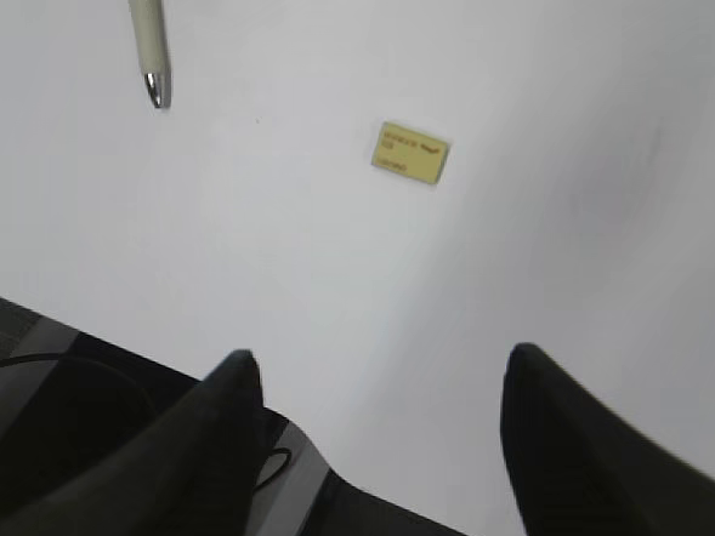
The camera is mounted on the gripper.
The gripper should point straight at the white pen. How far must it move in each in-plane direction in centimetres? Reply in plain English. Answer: You point straight at the white pen after moving 10.2 cm to the left and 5.8 cm up.
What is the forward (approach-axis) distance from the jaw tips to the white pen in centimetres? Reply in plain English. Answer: The forward distance from the fingertips along the approach axis to the white pen is 19.2 cm.
